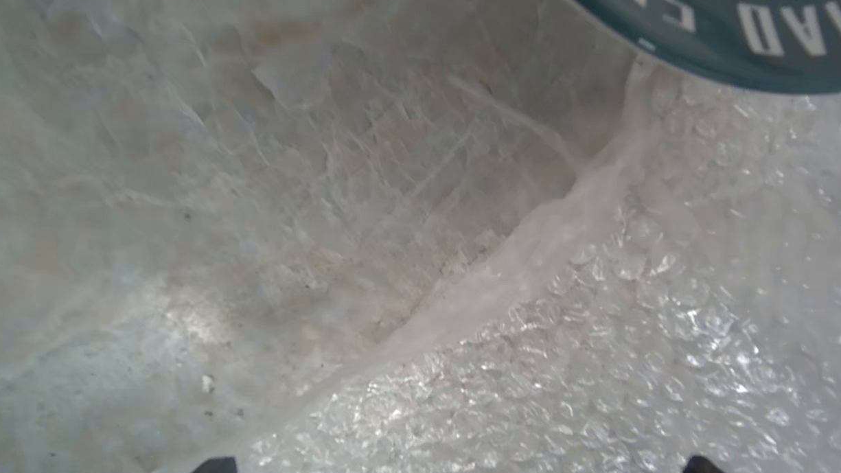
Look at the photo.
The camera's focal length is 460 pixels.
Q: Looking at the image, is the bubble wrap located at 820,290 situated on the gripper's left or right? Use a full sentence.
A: Relative to the gripper, the bubble wrap located at 820,290 is on the right.
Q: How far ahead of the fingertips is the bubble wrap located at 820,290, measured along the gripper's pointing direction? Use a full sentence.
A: Along where the gripper points, the separation between its tips and the bubble wrap located at 820,290 is 0.060m.
